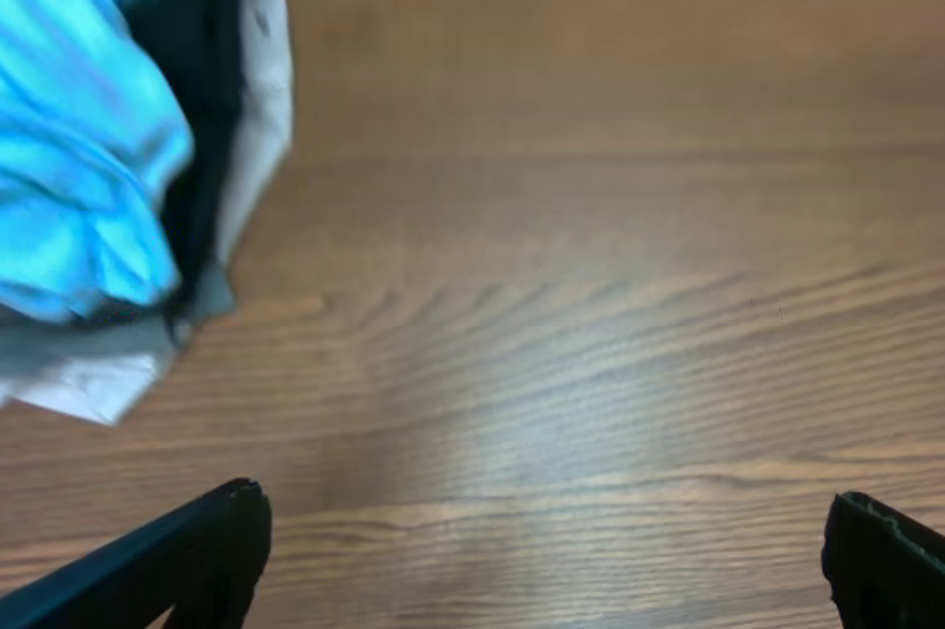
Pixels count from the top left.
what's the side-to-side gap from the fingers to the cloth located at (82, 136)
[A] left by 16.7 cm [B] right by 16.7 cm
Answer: [A]
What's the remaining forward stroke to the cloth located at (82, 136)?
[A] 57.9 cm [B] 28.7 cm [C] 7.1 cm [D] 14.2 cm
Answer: [D]
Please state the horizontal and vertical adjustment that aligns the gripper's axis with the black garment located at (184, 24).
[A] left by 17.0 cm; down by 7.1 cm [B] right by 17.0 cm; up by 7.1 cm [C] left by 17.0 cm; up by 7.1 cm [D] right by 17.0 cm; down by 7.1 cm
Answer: [C]
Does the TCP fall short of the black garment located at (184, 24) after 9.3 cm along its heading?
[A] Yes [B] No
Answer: [A]
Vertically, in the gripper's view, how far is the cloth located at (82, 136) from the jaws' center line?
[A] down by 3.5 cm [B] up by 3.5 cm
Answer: [B]
